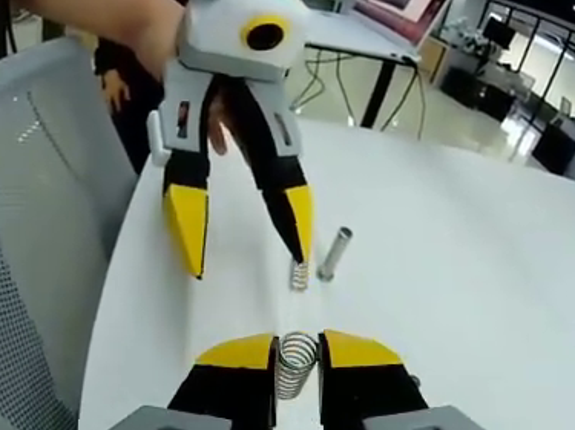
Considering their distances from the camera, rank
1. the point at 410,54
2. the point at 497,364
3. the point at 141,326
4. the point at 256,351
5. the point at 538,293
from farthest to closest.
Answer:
the point at 410,54 → the point at 538,293 → the point at 497,364 → the point at 141,326 → the point at 256,351

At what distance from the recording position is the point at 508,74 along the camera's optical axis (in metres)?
3.931

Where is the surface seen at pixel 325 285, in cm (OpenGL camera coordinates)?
(3.5, -6.4, -28.8)

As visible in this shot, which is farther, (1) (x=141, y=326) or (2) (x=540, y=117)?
(2) (x=540, y=117)

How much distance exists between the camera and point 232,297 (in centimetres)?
25.7

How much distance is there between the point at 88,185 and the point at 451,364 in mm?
366

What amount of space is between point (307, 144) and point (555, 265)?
1.514 feet

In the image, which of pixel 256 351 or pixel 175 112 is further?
pixel 175 112

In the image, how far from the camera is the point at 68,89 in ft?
0.736

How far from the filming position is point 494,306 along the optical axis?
305mm

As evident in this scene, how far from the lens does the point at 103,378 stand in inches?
6.95

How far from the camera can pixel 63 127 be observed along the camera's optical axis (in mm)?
223

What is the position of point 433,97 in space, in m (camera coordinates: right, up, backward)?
(2.073, 1.650, -4.067)

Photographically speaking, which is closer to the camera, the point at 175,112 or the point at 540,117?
the point at 175,112

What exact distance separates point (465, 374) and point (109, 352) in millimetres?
292

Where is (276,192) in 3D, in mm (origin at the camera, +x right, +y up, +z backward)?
(-6, 14, -198)

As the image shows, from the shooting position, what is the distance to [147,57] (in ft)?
0.675

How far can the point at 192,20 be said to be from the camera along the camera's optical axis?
0.507 feet

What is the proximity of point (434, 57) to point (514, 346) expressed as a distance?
5092mm

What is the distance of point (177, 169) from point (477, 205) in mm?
476

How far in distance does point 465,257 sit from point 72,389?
43.2 cm

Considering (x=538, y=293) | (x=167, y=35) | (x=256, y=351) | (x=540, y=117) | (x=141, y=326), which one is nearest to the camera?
(x=256, y=351)

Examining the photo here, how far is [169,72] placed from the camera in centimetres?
17.3
